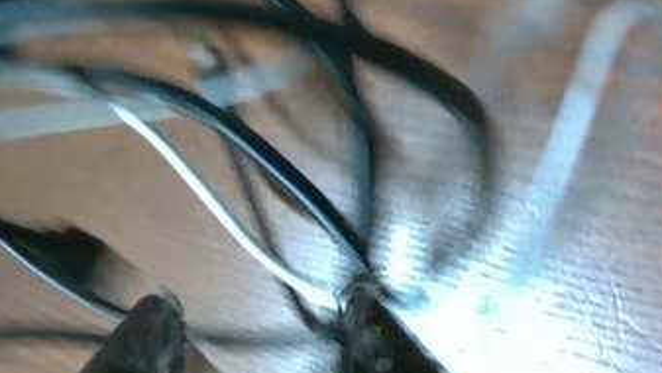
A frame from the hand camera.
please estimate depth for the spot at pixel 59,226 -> 314 millimetres
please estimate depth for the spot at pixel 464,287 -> 237 millimetres
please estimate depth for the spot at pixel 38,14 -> 286 millimetres
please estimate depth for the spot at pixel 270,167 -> 256 millimetres
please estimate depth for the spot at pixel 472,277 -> 235 millimetres
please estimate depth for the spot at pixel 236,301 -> 280 millimetres
